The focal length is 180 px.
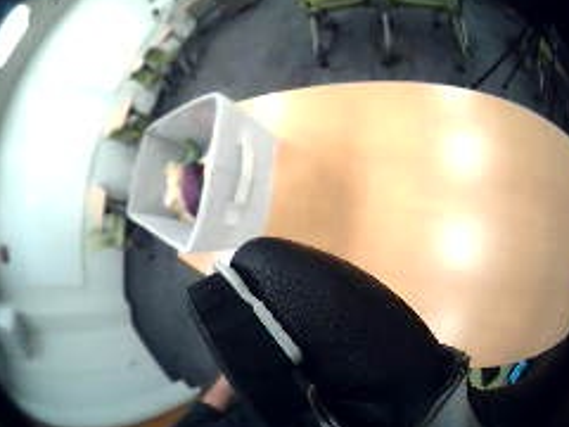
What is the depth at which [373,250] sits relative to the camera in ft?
0.955

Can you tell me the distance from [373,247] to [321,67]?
1474 mm

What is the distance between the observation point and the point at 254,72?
1457 mm

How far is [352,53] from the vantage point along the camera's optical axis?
1047 mm

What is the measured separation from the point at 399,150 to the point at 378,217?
0.116 metres

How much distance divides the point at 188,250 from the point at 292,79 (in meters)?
1.567

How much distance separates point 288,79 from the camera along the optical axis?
1292mm

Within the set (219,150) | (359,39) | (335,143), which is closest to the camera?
(219,150)

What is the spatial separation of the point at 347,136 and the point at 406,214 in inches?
6.58

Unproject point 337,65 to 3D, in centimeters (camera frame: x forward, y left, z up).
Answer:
(110.1, -45.8, 108.5)

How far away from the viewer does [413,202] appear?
0.877 ft

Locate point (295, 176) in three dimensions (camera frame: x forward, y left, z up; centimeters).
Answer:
(34.8, -2.2, 7.0)

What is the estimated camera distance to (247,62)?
1.511 m

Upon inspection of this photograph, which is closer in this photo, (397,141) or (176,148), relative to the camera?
(397,141)

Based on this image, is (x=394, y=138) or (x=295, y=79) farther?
(x=295, y=79)

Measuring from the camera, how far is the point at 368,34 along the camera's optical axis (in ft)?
3.185

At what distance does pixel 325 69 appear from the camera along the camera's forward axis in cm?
114.6

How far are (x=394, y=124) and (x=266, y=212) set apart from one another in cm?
28.8

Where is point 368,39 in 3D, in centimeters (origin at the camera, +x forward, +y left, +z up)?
(97.6, -74.1, 129.1)

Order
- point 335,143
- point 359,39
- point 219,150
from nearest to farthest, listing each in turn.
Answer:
point 219,150
point 335,143
point 359,39

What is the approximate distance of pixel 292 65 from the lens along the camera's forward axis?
4.182ft

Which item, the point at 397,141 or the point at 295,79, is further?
the point at 295,79

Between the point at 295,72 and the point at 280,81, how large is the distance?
148mm
